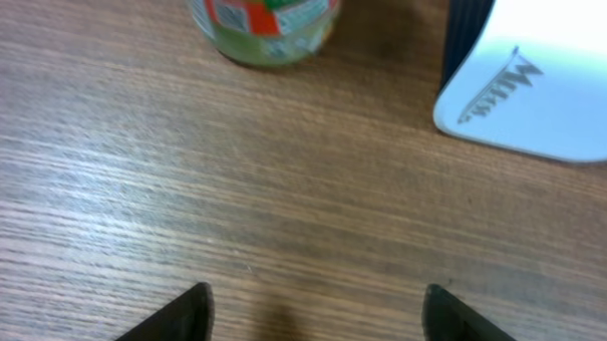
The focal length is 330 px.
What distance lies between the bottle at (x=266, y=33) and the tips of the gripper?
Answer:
3.7 inches
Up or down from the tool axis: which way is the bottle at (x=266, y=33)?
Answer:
up
